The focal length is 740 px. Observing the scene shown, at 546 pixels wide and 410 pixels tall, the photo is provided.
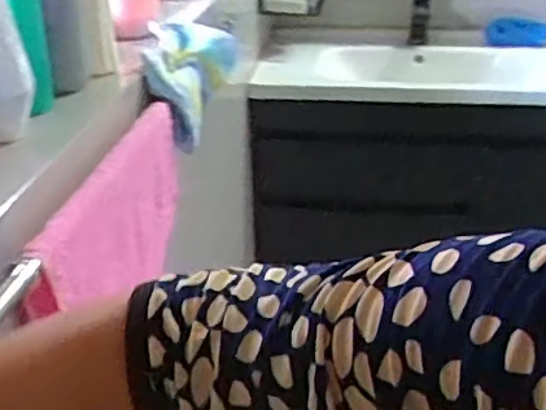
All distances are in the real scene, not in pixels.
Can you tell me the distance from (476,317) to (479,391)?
2.4 centimetres

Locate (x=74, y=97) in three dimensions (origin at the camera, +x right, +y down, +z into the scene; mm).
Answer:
(-217, -117, 812)

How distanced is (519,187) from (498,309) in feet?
5.016

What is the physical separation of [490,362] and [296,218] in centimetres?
147.6

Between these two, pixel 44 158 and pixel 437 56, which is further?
pixel 437 56

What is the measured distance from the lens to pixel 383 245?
5.903 feet

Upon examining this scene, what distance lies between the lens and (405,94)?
1669 millimetres

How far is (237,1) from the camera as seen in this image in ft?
5.642

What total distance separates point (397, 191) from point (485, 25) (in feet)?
2.040

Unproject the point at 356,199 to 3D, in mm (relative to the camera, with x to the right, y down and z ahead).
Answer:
(192, -14, 1704)

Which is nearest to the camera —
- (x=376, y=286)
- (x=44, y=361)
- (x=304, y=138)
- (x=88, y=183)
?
(x=376, y=286)

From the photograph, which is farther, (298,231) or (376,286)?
(298,231)

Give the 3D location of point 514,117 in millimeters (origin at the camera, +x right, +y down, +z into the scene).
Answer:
(542, -197, 1649)

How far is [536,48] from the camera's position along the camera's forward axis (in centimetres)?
196.5

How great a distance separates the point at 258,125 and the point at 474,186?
51.1 cm

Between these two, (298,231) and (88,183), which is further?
(298,231)

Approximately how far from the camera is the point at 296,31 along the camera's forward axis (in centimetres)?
191.5

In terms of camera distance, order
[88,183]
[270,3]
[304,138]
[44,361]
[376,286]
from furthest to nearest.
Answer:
[270,3] → [304,138] → [88,183] → [44,361] → [376,286]

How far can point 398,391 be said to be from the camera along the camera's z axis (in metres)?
0.276

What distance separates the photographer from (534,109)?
165.0 cm

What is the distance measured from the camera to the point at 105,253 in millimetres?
706

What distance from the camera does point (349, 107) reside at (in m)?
1.664

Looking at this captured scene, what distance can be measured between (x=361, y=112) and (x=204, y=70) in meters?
0.698
